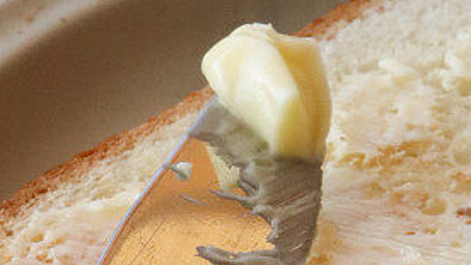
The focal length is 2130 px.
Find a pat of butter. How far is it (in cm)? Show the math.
Pixel: (273, 88)
Edge pixels: (229, 35), (325, 147)
Size in the image = √((325 - 229)² + (147 - 35)²) = 148 px
Real size ≈ 2.2 cm
Distance from the camera = focal length × real size / size in the image = 2130 × 2.2 / 148 = 31.7 cm
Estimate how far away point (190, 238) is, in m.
0.30
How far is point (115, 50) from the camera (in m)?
0.37
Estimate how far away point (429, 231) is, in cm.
31.5
